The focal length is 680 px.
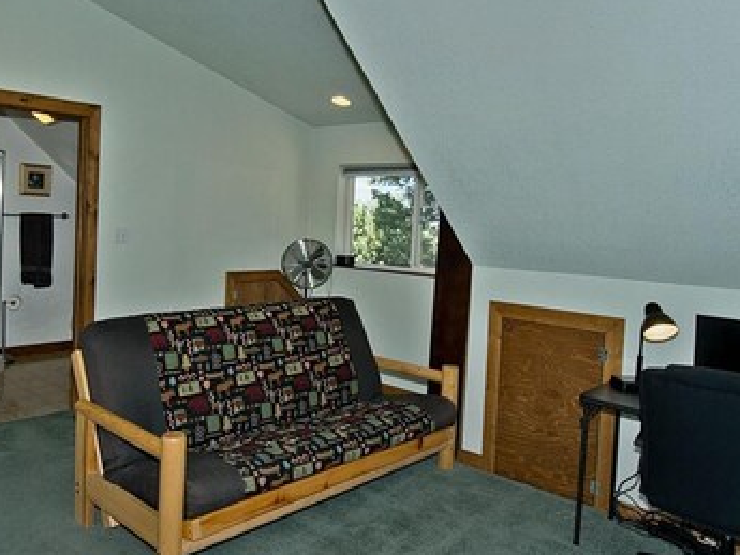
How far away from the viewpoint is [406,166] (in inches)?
212

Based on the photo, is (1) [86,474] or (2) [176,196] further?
(2) [176,196]

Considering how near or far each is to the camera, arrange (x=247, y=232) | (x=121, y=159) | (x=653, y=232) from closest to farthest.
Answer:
(x=653, y=232), (x=121, y=159), (x=247, y=232)

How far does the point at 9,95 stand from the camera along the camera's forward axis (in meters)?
3.87

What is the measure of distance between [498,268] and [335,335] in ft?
3.44

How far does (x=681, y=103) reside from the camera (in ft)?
8.82

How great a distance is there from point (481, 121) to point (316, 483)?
1.81 metres

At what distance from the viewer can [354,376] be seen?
397 cm

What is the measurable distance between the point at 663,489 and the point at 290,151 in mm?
3953

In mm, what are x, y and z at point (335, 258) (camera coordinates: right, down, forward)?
(-314, -174, 5815)

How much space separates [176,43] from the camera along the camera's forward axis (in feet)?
15.3

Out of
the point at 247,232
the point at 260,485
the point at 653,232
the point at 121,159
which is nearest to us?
the point at 260,485

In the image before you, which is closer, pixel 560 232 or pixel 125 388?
pixel 125 388

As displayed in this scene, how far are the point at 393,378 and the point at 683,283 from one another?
7.93 feet

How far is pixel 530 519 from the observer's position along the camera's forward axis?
3596 millimetres

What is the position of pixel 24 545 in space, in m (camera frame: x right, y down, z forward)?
(-1.47, 1.14, 2.81)

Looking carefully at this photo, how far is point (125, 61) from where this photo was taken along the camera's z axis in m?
4.49

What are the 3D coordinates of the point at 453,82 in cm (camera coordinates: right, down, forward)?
(36, -88, 306)

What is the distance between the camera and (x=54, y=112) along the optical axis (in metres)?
4.14

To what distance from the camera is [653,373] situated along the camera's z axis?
279cm

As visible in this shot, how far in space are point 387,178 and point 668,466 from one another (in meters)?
3.33

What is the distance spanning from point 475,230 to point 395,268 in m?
1.65

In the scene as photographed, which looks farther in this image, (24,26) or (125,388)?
(24,26)
